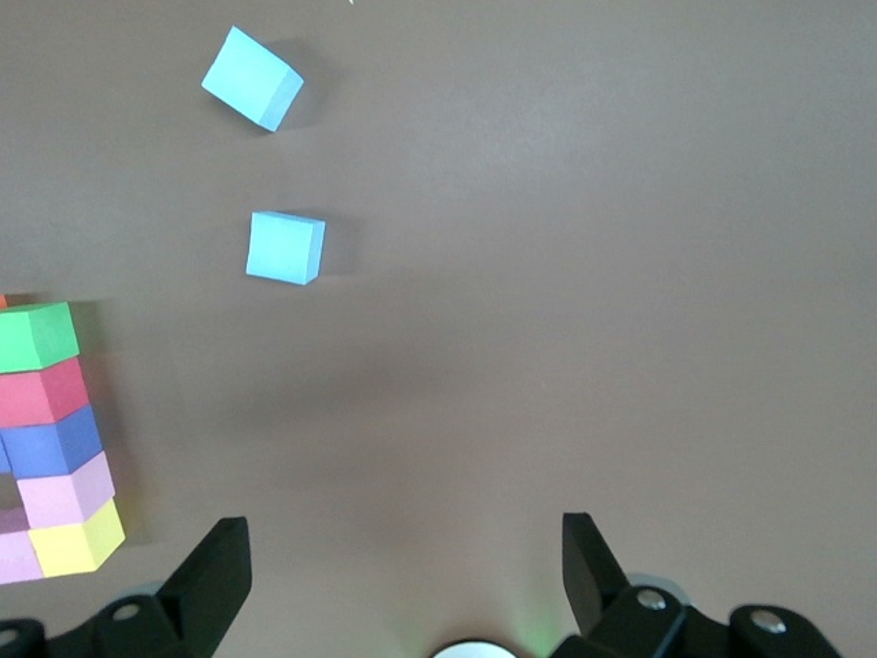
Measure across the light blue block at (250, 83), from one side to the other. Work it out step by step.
Actual size ≈ 5.9 cm
Opposite edges: (234, 107), (271, 52)
Size in pixels = √((271 - 234)² + (107 - 52)²) = 66 px
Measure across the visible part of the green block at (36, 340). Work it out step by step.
Actual size ≈ 6.8 cm
Opposite edges: (33, 304), (40, 369)
Size in pixels = √((40 - 33)² + (369 - 304)²) = 65 px
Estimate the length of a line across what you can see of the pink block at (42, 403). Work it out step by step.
Actual size ≈ 5.6 cm
Opposite edges: (35, 372), (47, 423)
Size in pixels = √((47 - 35)² + (423 - 372)²) = 52 px
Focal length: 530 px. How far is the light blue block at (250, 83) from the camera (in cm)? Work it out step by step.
Distance = focal length · actual size / size in pixels = 530 · 5.9 / 66 = 47.4 cm
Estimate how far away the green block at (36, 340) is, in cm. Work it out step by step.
Distance = focal length · actual size / size in pixels = 530 · 6.8 / 65 = 55.4 cm
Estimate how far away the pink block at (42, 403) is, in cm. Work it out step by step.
Distance = focal length · actual size / size in pixels = 530 · 5.6 / 52 = 57.1 cm
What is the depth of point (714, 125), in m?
0.552
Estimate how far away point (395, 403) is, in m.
0.621
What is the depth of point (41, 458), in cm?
56.7
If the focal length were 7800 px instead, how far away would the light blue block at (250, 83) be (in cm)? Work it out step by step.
Distance = focal length · actual size / size in pixels = 7800 · 5.9 / 66 = 697.3 cm
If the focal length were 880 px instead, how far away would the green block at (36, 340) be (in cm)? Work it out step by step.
Distance = focal length · actual size / size in pixels = 880 · 6.8 / 65 = 92.1 cm
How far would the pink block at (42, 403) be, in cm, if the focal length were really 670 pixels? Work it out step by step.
Distance = focal length · actual size / size in pixels = 670 · 5.6 / 52 = 72.2 cm
